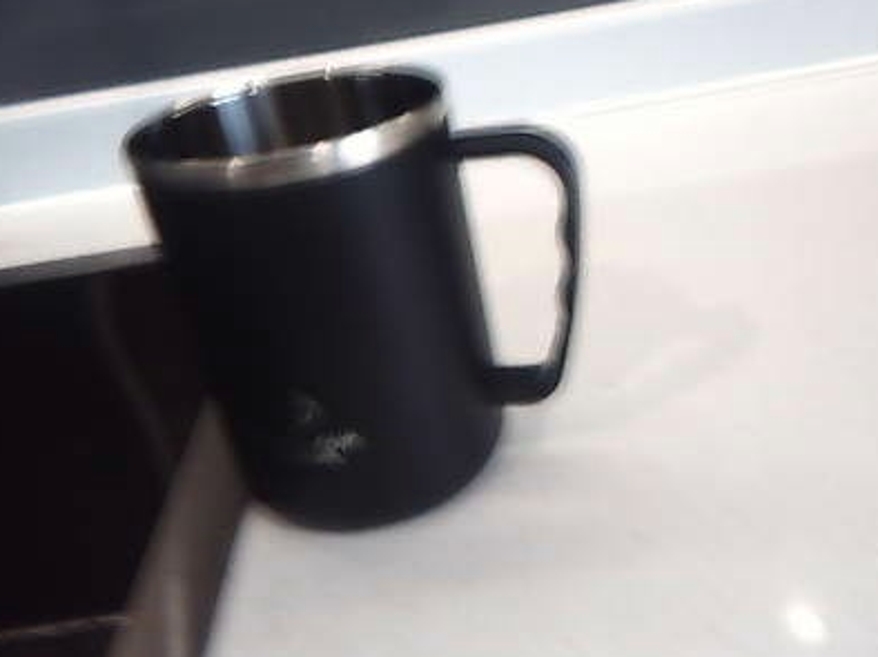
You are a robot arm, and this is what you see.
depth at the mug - 23.9 cm.
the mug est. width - 10.6 cm.
